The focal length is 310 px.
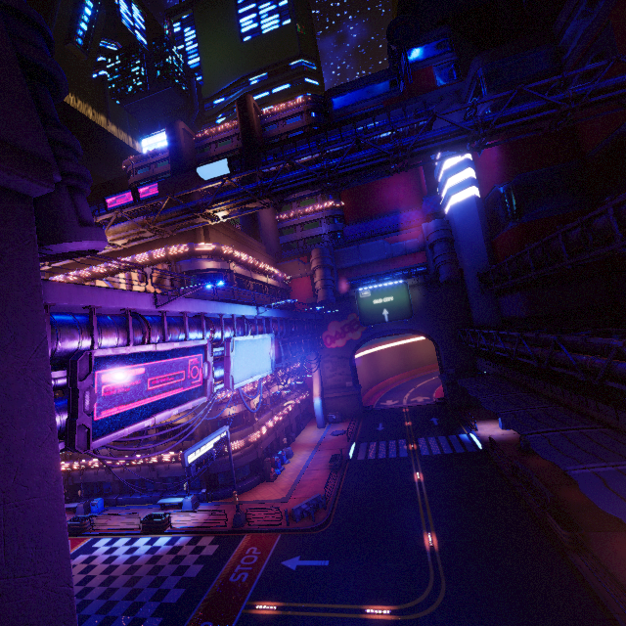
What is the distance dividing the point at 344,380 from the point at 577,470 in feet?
114

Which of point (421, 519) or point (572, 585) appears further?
point (421, 519)

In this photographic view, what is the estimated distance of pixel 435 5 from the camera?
2357 inches

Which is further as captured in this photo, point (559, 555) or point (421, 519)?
point (421, 519)

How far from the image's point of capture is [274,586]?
1705cm

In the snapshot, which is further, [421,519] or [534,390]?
[534,390]

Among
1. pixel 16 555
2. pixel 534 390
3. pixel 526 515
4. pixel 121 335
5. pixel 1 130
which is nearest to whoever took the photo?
pixel 16 555

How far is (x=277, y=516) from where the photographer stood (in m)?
23.4

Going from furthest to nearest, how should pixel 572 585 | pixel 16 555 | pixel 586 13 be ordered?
pixel 586 13 → pixel 572 585 → pixel 16 555

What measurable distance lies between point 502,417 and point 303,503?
49.6 ft

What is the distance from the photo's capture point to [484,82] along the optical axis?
35.5 m

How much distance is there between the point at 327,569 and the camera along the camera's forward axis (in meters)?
17.6

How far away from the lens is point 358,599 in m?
15.4

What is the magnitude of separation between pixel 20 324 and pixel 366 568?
19.6 meters

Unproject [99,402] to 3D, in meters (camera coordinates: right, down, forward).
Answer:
(-6.89, 2.89, 10.09)

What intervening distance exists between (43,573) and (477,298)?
45.1 metres

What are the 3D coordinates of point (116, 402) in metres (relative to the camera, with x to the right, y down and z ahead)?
(-6.73, 3.07, 10.74)

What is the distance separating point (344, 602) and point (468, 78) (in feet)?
169

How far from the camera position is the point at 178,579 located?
1883 centimetres

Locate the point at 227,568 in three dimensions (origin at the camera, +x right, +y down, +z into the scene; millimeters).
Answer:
(-5204, 15552, 19031)

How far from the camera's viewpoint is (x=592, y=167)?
3153 centimetres

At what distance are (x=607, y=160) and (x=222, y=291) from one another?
38.4m

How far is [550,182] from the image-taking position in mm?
33156
